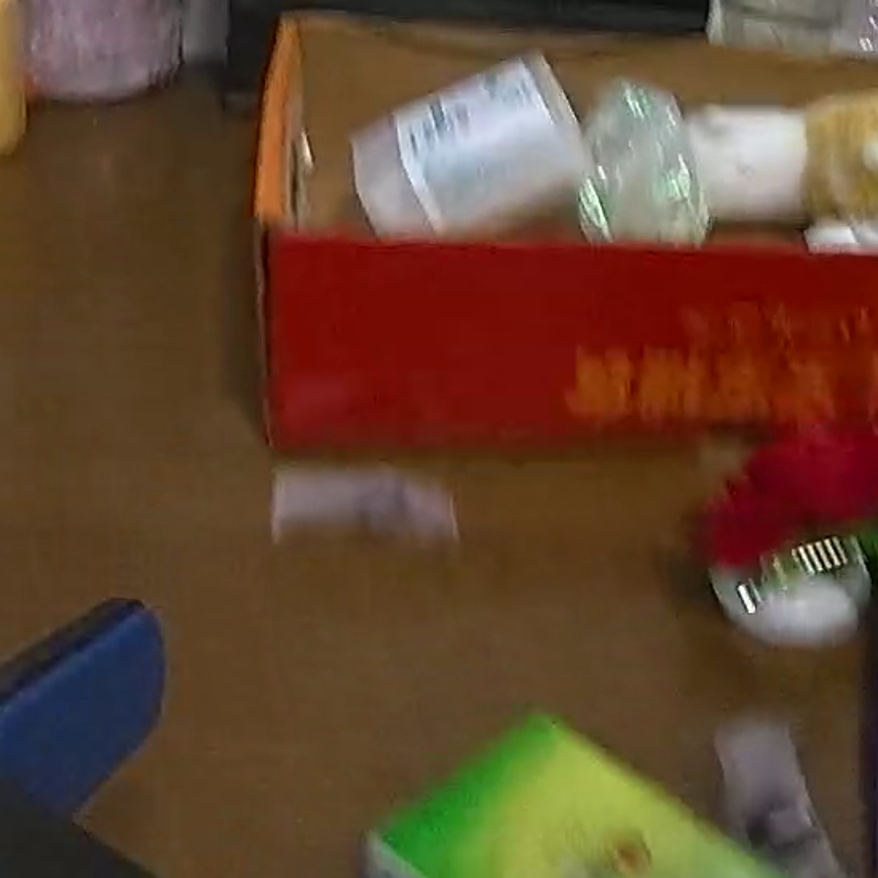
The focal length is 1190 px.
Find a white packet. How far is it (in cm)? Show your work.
Location: (465, 158)
Opposite edges: (360, 210), (573, 115)
Size in pixels = √((573 - 360)² + (210 - 115)²) = 233 px
Actual size ≈ 8.5 cm
Depth = focal length · actual size / size in pixels = 1190 · 8.5 / 233 = 43.4 cm
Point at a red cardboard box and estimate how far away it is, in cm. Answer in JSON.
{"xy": [712, 350], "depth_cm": 34.8}
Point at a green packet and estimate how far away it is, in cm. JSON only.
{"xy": [577, 845], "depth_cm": 20.9}
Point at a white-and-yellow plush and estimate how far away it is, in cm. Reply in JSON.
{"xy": [872, 174], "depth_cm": 45.7}
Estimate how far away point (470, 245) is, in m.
0.316
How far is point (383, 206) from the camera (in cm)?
43.0
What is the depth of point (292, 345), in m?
0.324
